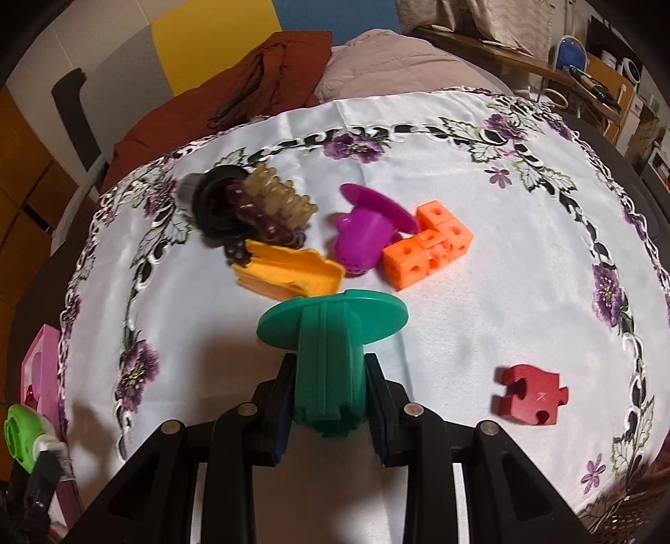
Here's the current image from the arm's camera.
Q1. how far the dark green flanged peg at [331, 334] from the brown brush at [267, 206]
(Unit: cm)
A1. ~8.3 centimeters

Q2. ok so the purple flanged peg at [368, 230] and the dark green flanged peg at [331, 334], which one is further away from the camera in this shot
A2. The purple flanged peg

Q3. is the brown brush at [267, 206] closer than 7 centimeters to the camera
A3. No

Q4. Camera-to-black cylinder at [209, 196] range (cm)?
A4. ~15.7 centimeters

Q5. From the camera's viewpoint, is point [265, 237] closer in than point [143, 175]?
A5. Yes

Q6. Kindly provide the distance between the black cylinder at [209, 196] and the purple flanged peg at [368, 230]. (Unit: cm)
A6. ~11.2 centimeters

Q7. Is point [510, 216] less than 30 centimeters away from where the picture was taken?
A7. Yes

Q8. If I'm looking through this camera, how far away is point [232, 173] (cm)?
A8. ~16.2 centimeters

